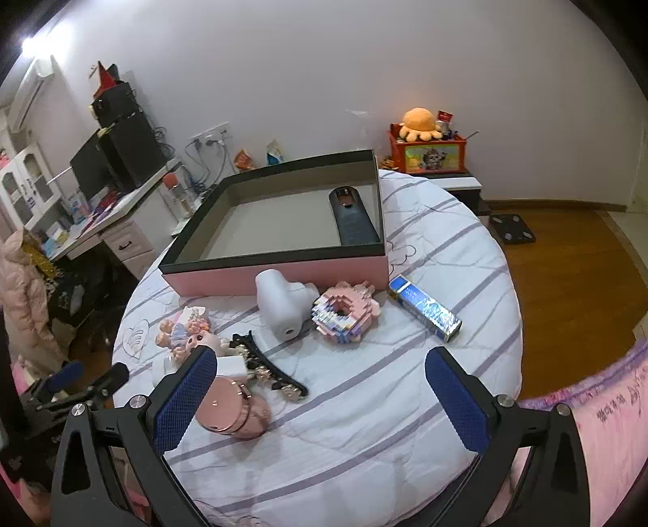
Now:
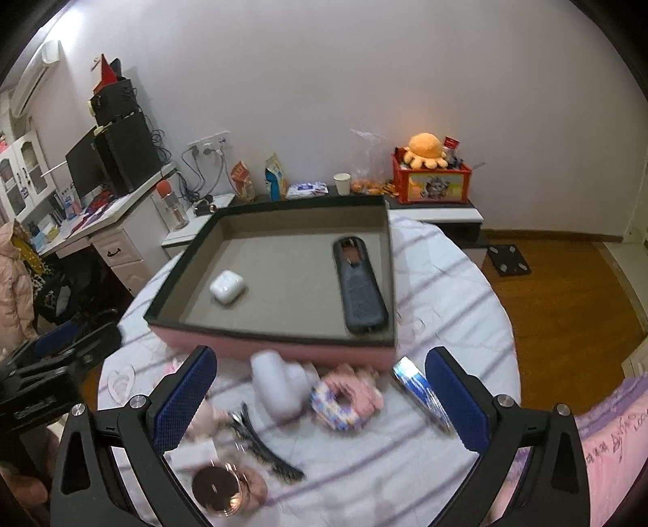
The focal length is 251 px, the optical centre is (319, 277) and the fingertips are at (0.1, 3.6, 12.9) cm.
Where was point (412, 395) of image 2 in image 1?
[409, 307]
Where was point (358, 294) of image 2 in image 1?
[353, 227]
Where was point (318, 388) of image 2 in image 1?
[318, 301]
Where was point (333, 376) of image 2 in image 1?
[331, 290]
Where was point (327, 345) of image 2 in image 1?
[325, 258]
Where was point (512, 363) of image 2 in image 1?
[506, 280]
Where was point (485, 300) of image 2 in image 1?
[473, 229]
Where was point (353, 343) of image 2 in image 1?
[348, 251]
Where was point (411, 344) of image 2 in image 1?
[404, 265]
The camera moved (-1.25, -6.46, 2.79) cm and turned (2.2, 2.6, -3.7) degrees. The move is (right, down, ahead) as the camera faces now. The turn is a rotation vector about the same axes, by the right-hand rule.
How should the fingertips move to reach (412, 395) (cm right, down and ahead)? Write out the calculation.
Match in image 1: (409, 307)
Lens distortion: too large to triangulate
Depth ≈ 19.8 cm
Right of the camera ≈ 8.4 cm
Down from the camera ≈ 10.7 cm
Offset = (right, down, depth) - fingertips = (8.4, 10.7, 19.8) - (0.1, 3.6, 12.9) = (8.3, 7.1, 6.9) cm
Between the fingers? no
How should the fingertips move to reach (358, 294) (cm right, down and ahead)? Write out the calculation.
Match in image 1: (353, 227)
Lens distortion: small
Without the rotation = (353, 227) rotated by (-2.2, -2.6, 3.7) degrees = (344, 239)
Parallax in y = 239 - 294 = -55 px
Pixels from centre = 239 - 277 = -38 px
Depth = (focal length × move down - pixels from centre × move ahead) / parallax = (251 × (-6.46) - (-38) × 2.79) / (-55) = (-1621.46 - (-106.02)) / (-55) = -1515.44 / (-55) = 27.6 cm
Right of the camera = (x - centre x) × depth / focal length = (358 - 319) × 27.6 / 251 = 4.3 cm
Down from the camera = (y - centre y) × depth / focal length = (294 - 277) × 27.6 / 251 = 1.9 cm
Offset = (right, down, depth) - fingertips = (4.3, 1.9, 27.6) - (0.1, 3.6, 12.9) = (4.2, -1.7, 14.7) cm
Between the fingers? no
